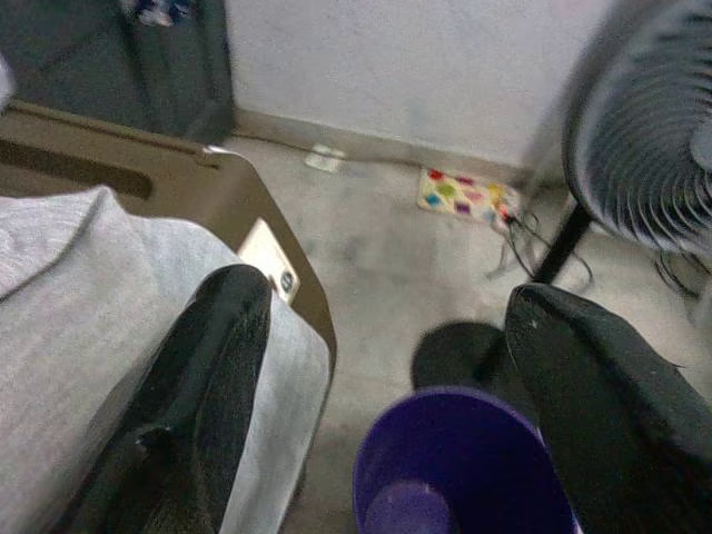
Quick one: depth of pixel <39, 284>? The depth is 13.5 cm.
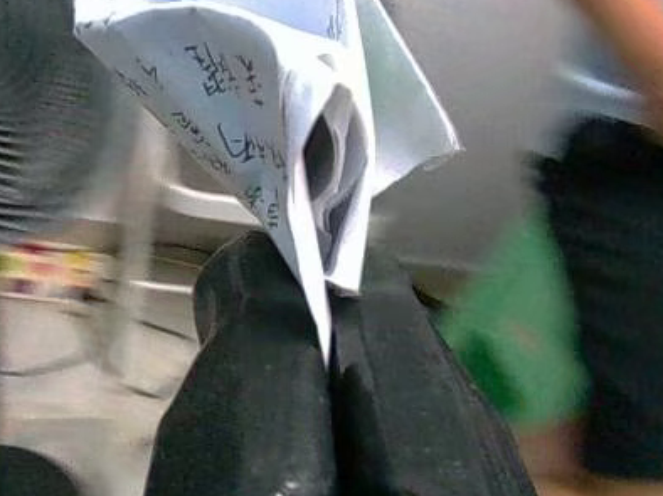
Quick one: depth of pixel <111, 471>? The depth is 94.1 cm.
